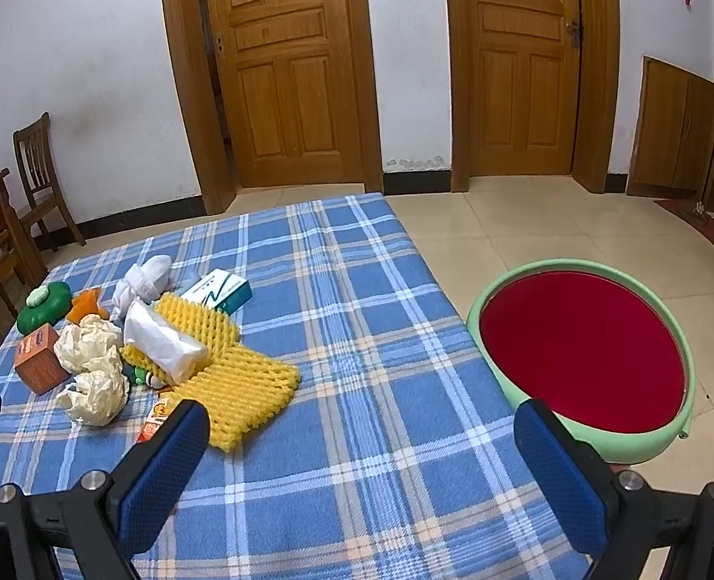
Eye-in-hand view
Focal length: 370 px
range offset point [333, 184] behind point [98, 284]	1.7 meters
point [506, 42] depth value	1.6 meters
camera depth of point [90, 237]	2.0 meters
